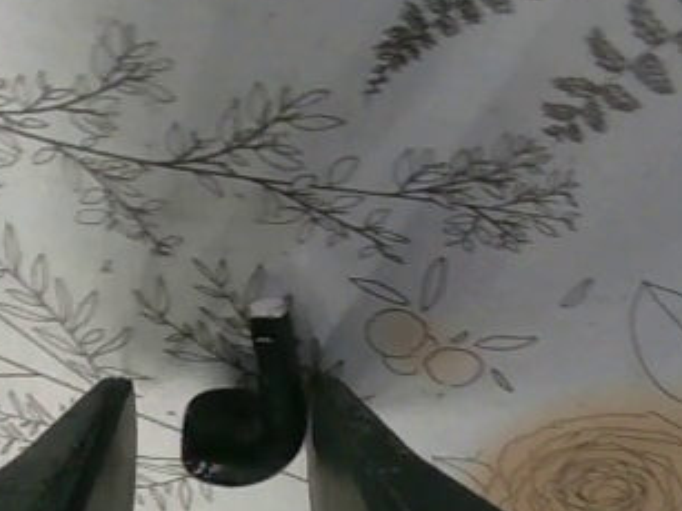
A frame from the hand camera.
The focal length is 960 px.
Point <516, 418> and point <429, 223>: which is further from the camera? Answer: point <516, 418>
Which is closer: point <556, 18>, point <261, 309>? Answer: point <556, 18>
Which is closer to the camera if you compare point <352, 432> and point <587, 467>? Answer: point <352, 432>
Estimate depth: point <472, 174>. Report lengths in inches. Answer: 5
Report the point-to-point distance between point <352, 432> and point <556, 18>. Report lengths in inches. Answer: 2
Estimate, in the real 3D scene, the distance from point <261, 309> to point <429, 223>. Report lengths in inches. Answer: 1
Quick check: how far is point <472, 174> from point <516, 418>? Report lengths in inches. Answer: 2
